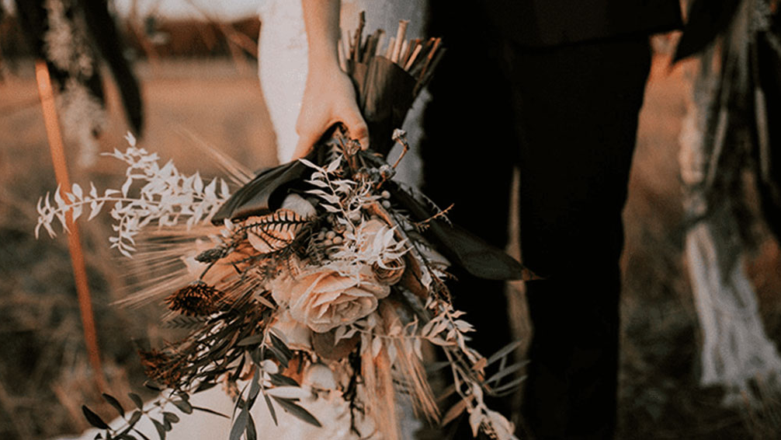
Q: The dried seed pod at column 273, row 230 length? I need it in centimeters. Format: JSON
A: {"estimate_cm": 7}
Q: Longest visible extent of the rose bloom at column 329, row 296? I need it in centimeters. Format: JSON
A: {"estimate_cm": 11}
